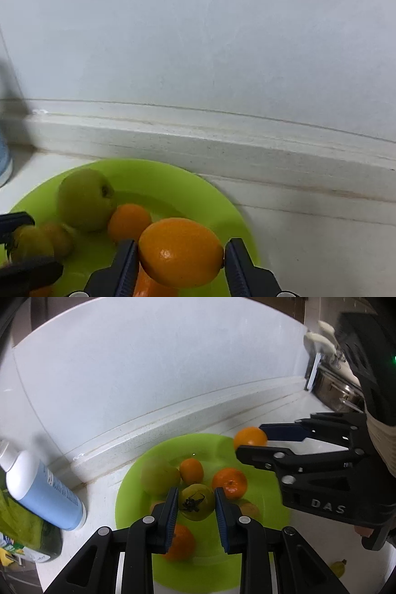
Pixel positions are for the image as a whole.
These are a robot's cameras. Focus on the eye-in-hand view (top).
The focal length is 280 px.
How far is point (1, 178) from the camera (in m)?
0.262
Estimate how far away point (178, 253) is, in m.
0.111
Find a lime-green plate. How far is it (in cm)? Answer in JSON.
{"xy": [223, 216], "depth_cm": 21.3}
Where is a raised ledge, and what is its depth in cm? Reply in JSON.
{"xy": [268, 140], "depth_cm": 23.3}
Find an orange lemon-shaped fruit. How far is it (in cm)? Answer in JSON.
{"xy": [181, 252], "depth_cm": 11.1}
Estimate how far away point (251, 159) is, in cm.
24.5
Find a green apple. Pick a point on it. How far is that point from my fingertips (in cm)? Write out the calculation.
Where the fingertips would meet: at (183, 247), depth ≈ 12.9 cm
Green apple: at (84, 199), depth ≈ 19.7 cm
Ahead = object depth - fingertip depth = 19.7 - 12.9 = 6.8 cm
Right of the fingertips ≈ -7.3 cm
Down from the fingertips ≈ -1.5 cm
Distance = sqrt(ahead^2 + right^2 + down^2) = sqrt(6.8^2 + (-7.3)^2 + (-1.5)^2) = 10.1 cm
